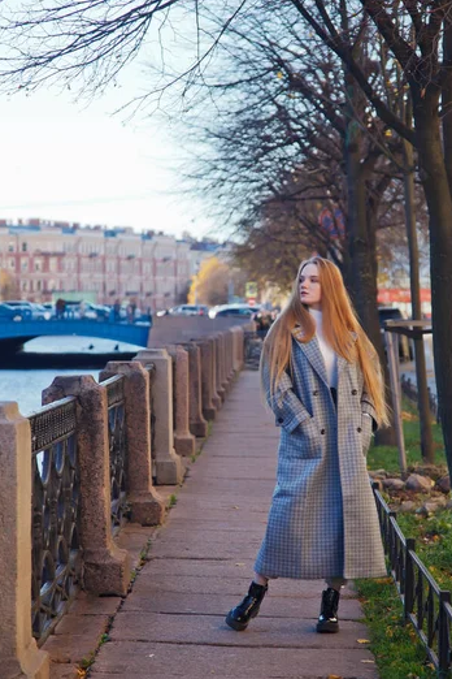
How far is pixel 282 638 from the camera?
18.6 feet

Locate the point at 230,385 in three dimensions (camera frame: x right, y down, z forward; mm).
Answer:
(95, 957, 25951)

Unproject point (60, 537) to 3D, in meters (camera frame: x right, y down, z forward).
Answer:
(-0.75, 0.90, 5.69)

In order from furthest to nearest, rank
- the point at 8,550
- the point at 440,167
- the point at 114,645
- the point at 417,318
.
the point at 417,318 > the point at 440,167 > the point at 114,645 > the point at 8,550

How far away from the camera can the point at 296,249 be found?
40541 millimetres

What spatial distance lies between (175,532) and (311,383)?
10.4 ft

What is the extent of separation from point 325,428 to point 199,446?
890cm

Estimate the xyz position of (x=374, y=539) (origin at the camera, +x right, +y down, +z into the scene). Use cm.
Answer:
(66, 89, 555)

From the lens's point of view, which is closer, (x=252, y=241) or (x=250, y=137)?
(x=250, y=137)

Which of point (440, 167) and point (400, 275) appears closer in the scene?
point (440, 167)

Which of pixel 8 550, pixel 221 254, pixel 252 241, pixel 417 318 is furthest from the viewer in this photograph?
pixel 221 254

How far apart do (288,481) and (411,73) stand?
3159mm

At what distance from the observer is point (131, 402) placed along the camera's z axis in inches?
324

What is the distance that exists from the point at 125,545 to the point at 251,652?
253cm

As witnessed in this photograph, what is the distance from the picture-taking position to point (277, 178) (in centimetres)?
2386

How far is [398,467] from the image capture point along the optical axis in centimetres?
1352

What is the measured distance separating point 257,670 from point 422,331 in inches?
267

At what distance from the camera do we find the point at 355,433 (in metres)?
5.52

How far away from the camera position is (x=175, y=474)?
10761 millimetres

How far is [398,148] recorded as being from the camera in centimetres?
1675

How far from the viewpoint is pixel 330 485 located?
554 cm

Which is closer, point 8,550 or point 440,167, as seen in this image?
point 8,550

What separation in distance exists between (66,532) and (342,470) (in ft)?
4.56
